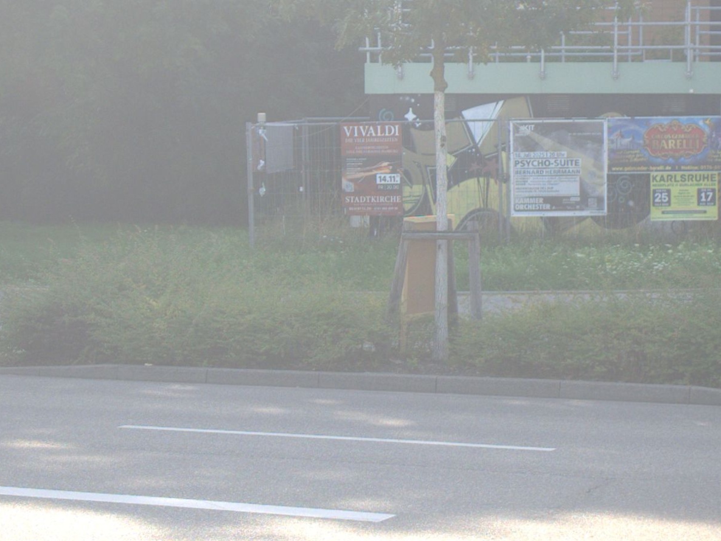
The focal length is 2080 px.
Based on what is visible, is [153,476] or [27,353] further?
[27,353]

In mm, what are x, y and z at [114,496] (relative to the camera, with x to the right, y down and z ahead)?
(-1263, 1154, 10718)

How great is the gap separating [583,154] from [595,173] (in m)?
0.30

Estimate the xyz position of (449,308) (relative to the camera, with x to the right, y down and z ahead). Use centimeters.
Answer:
(75, 32, 1767)

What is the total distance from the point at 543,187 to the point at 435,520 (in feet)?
54.4

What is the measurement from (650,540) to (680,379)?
6805mm

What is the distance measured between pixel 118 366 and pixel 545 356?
3.70 metres

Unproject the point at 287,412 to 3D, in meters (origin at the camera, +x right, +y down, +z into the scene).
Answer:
(-0.52, 1.01, 14.92)

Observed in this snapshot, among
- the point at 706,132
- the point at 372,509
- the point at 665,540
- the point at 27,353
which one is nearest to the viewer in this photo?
the point at 665,540

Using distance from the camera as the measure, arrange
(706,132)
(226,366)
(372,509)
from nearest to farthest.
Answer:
1. (372,509)
2. (226,366)
3. (706,132)

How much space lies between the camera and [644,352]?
16259 millimetres

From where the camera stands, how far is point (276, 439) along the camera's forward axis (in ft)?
43.6

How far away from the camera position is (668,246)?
25505 mm

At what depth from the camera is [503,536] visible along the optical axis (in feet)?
31.5

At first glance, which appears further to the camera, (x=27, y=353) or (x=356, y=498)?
(x=27, y=353)

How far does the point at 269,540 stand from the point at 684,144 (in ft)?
57.7

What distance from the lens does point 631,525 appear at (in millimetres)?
10054

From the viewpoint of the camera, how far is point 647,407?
15458 mm

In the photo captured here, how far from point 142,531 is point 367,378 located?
711 cm

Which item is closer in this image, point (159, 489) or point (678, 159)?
point (159, 489)

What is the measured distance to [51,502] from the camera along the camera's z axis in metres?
10.4

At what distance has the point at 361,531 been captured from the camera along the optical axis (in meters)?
9.74

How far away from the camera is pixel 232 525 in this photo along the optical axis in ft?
32.0
